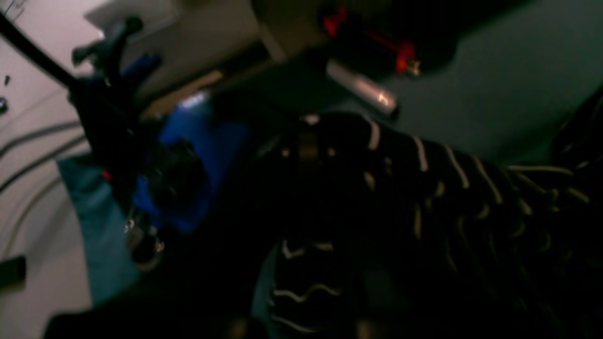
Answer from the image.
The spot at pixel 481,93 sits 31 cm from the camera.
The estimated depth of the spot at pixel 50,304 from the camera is 27 cm.
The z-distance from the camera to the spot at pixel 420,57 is 34 cm.
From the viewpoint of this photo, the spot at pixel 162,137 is 29 cm away.
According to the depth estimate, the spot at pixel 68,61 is 44 cm from the camera.
